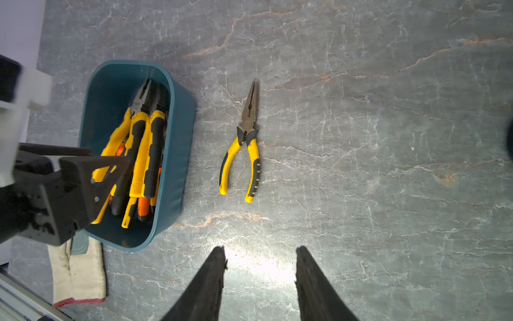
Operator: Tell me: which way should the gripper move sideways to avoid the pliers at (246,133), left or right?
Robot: Right.
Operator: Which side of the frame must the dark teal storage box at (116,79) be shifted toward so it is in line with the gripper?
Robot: Right.
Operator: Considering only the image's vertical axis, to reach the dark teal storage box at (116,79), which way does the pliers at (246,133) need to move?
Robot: Up.
